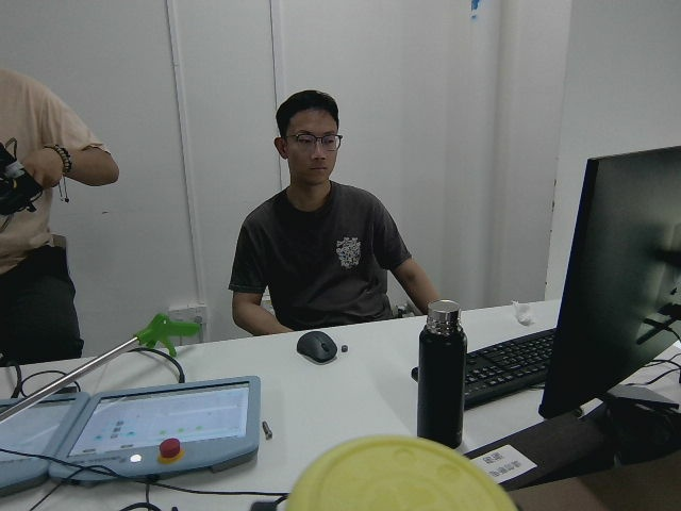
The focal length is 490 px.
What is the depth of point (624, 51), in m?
1.78
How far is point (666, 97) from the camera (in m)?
1.88
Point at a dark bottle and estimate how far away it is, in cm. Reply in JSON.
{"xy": [443, 341], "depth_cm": 70.7}
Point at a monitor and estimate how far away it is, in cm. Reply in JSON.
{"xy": [618, 316], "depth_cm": 61.7}
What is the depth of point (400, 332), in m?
1.16
